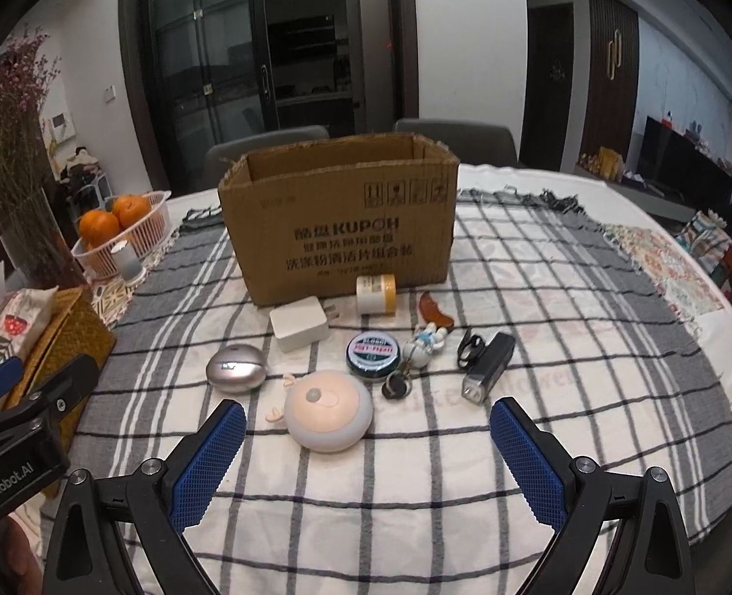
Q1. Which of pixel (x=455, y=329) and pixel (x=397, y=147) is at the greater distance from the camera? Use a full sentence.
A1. When pixel (x=455, y=329) and pixel (x=397, y=147) are compared by camera distance, the farther is pixel (x=397, y=147).

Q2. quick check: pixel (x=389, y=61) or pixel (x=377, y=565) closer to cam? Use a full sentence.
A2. When pixel (x=389, y=61) and pixel (x=377, y=565) are compared by distance to the camera, the closer is pixel (x=377, y=565).

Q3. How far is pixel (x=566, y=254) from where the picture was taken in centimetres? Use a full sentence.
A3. Pixel (x=566, y=254) appears at a camera distance of 40.5cm.

